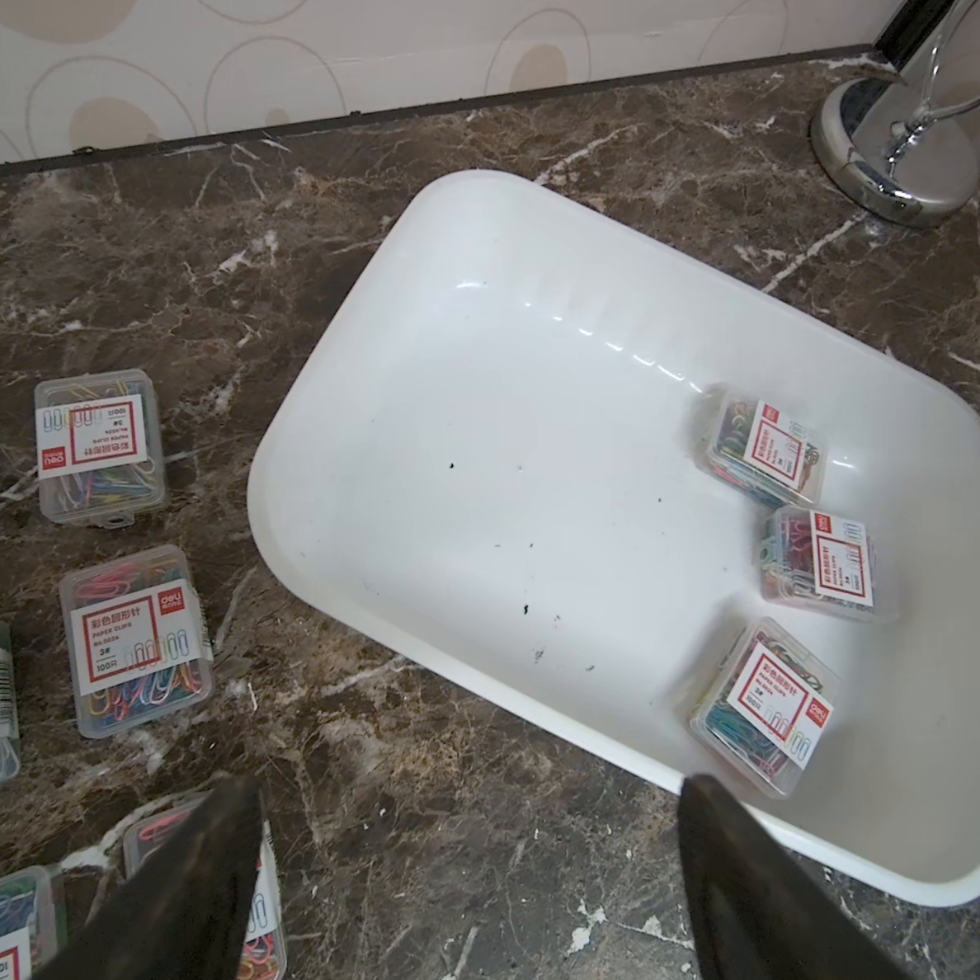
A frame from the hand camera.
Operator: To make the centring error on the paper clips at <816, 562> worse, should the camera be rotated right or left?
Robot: left
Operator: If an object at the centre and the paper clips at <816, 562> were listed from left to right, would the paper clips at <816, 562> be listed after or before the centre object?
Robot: after
